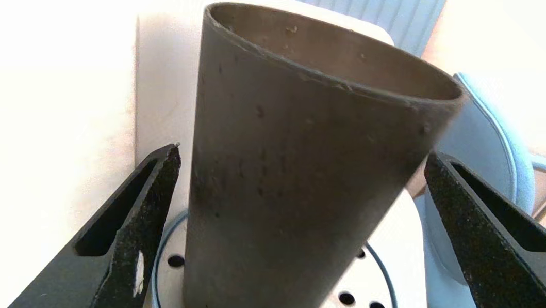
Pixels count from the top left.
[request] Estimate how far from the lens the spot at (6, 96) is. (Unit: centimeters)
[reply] ~9.5 centimetres
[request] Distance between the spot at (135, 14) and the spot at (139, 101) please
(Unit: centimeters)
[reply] ~2.7 centimetres
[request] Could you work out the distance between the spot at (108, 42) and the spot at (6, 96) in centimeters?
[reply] ~3.2 centimetres
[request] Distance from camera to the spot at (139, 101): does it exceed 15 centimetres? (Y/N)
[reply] N
